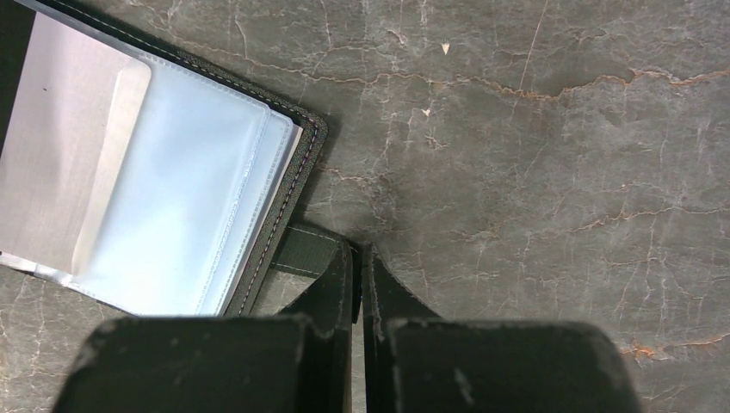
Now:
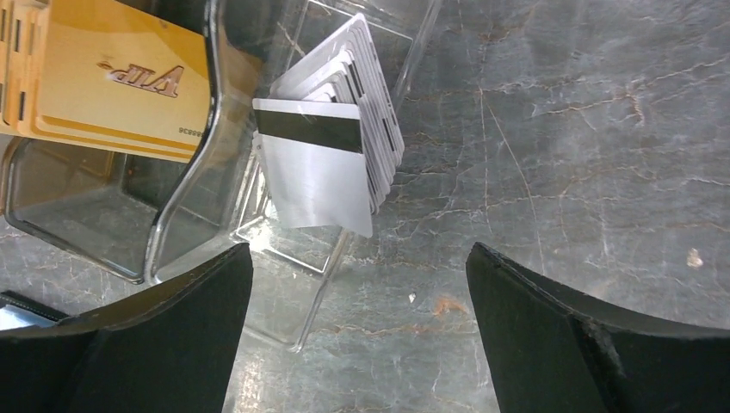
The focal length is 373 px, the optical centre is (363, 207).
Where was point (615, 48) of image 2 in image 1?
out of view
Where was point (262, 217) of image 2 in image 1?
out of view
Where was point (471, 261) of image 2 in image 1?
on the gripper
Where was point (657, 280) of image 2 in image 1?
out of view
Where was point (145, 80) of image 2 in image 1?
out of view
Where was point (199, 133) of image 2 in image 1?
out of view
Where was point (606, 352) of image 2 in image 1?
on the gripper
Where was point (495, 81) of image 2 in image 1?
out of view
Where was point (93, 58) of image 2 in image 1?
out of view
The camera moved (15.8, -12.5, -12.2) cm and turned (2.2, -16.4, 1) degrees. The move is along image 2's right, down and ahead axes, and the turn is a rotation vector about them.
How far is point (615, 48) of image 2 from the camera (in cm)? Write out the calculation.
Match in image 1: out of view, so can't triangulate
Estimated depth: about 17.3 cm
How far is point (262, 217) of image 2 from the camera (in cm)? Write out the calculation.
Match in image 1: out of view, so can't triangulate
Estimated depth: about 22.7 cm
